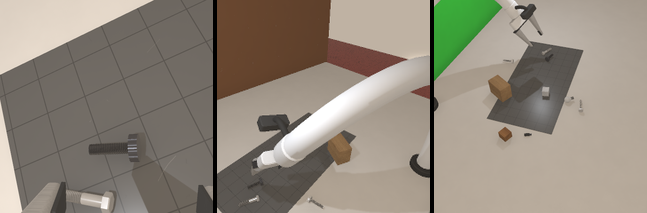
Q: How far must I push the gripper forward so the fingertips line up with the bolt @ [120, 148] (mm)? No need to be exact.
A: Approx. 103 mm.
